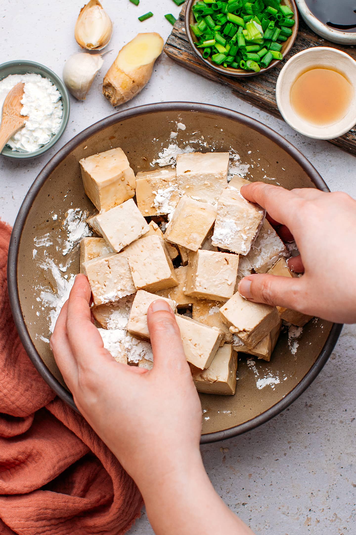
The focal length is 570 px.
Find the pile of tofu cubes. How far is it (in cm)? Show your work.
Position in the image: (182, 259)
Edges: (107, 150), (267, 360)
Apparent span = √((267 − 107)² + (360 − 150)²) = 264 px
Physical span ≈ 21.3 cm
Distance from the camera = focal length × physical span ÷ apparent span = 570 × 21.3 ÷ 264 = 46.0 cm
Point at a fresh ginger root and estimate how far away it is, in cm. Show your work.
Position in the image: (132, 68)
Edges: (109, 101), (156, 33)
Apparent span = √((156 − 109)² + (101 − 33)²) = 83 px
Physical span ≈ 7.2 cm
Distance from the camera = focal length × physical span ÷ apparent span = 570 × 7.2 ÷ 83 = 49.4 cm
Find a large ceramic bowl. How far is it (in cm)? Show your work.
Position in the image: (141, 150)
Edges: (72, 139), (293, 399)
Apparent span = √((293 − 72)² + (399 − 139)²) = 341 px
Physical span ≈ 27.7 cm
Distance from the camera = focal length × physical span ÷ apparent span = 570 × 27.7 ÷ 341 = 46.3 cm
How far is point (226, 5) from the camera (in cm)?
48.6
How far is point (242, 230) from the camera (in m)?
0.450
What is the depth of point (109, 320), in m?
0.478
